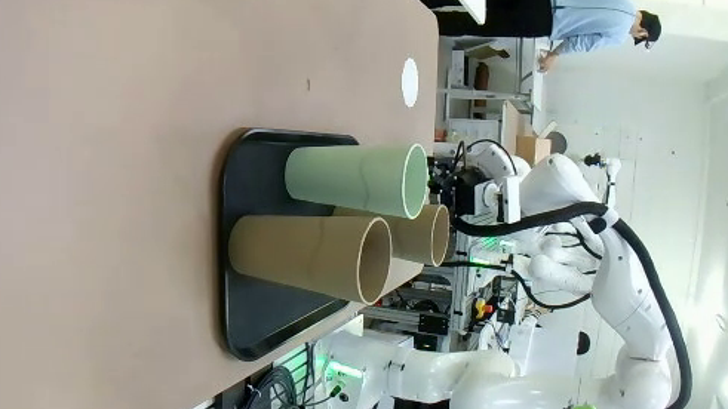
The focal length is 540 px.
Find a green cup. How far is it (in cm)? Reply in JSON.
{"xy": [378, 180], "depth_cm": 58.3}
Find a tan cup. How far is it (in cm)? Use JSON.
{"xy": [332, 257], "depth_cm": 49.9}
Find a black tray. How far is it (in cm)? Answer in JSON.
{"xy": [264, 313], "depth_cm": 64.1}
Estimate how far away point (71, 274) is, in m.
0.37
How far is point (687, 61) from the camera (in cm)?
413.1
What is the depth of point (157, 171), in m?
0.45
